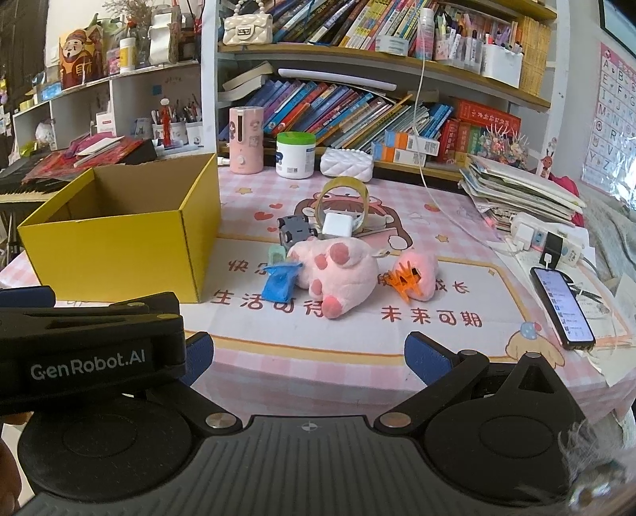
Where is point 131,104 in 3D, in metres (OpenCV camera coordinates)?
(-0.643, -0.581, 0.832)

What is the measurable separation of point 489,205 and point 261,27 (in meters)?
0.680

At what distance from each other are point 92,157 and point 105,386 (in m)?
0.882

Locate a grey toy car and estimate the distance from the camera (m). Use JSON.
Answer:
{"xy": [295, 230], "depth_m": 0.397}

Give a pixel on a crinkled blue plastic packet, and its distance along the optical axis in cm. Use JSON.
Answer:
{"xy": [280, 284], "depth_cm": 33.1}

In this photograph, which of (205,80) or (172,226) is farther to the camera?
(205,80)

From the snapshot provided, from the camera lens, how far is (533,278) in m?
0.391

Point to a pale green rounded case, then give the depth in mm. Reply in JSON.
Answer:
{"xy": [275, 254], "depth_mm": 387}

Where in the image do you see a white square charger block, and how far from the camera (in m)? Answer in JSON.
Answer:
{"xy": [338, 226], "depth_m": 0.436}

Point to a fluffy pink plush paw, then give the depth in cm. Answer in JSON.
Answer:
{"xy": [338, 274], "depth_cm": 30.6}

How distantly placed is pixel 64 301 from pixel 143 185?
0.798 feet

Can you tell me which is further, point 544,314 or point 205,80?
point 205,80

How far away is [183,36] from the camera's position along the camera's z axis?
629 mm

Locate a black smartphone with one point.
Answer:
[563, 310]

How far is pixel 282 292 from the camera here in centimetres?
33.1

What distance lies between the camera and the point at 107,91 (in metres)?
0.922

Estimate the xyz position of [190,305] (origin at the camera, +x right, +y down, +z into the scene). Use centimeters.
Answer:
(-13.5, 4.9, 32.5)

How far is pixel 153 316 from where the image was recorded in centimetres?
8.0

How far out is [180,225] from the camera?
267 mm

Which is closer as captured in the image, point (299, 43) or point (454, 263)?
point (454, 263)

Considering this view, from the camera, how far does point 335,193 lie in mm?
627

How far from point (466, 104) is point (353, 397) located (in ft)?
2.696

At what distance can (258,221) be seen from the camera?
497mm
